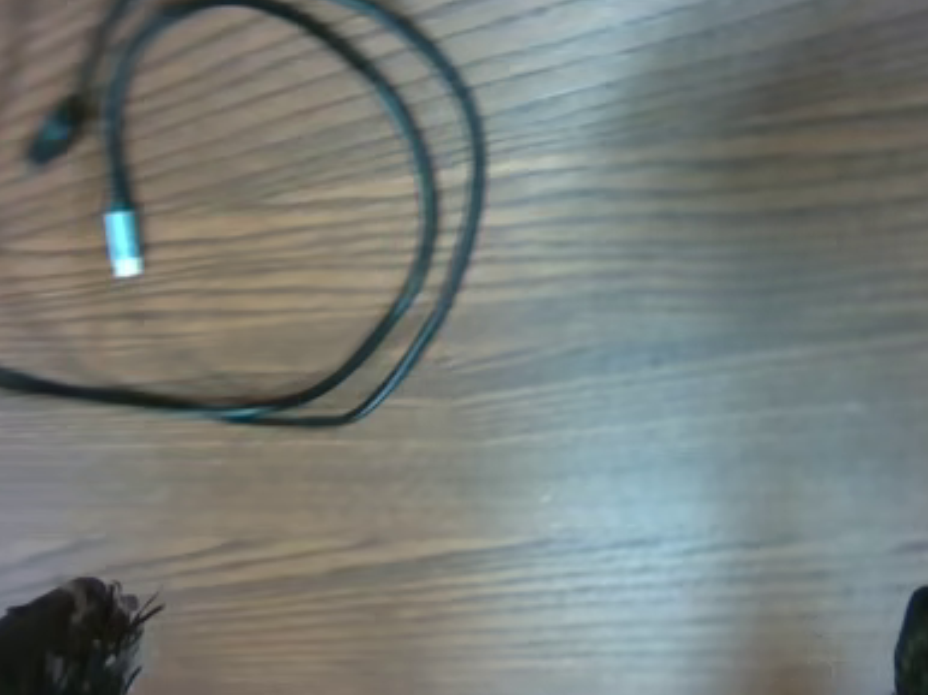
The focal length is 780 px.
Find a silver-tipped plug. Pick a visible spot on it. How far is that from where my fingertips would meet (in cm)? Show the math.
Where the fingertips would meet: at (520, 624), depth ≈ 9.5 cm
Silver-tipped plug: at (126, 256), depth ≈ 32.2 cm
Forward = object depth − fingertip depth = 32.2 − 9.5 = 22.7 cm
Right of the fingertips ≈ -16.4 cm
Down from the fingertips ≈ -6.9 cm
Total distance = √(forward² + right² + down²) = √(22.7² + (-16.4)² + (-6.9)²) = 28.8 cm
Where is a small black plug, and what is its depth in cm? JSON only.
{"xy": [61, 126], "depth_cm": 30.9}
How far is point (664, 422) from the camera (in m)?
0.298
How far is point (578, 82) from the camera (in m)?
0.252
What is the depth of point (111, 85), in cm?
29.5
